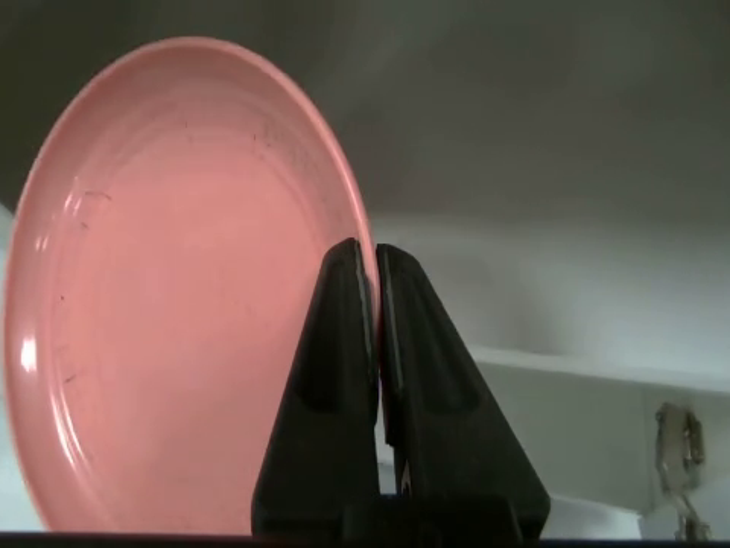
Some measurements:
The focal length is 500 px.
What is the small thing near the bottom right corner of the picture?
It looks like a metal hinge or bracket fixed to a white surface.
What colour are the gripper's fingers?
Black
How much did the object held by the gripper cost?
The photo can't show what it cost, so I can't tell.
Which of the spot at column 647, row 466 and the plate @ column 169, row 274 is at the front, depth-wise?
The plate @ column 169, row 274, by the look of it.
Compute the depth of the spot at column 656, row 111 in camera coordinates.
33.3 centimetres, roughly.
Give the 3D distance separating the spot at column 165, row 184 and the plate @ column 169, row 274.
Around 3.3 centimetres, point to point.
